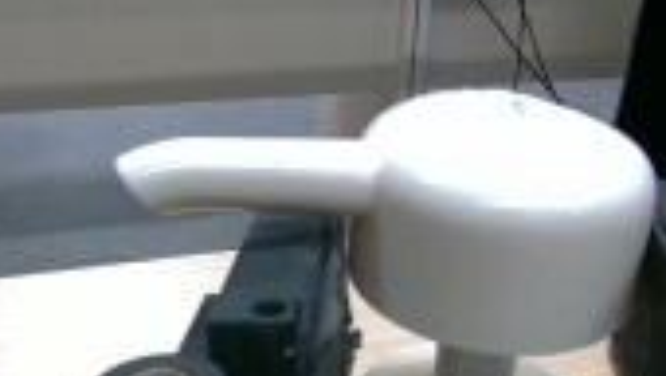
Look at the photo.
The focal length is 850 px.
Is the point at (538, 209) or is the point at (307, 80) the farther one from the camera? Answer: the point at (307, 80)
Is the point at (546, 236) or is the point at (103, 186) the farther one from the camera? Answer: the point at (103, 186)
Is the point at (92, 178) or is the point at (92, 33) the farther one from the camera? Answer: the point at (92, 178)
From this vantage point, how far off is the point at (233, 68)? Answer: 173 cm
how far the point at (92, 33) from the point at (307, 80) Answer: 43 cm
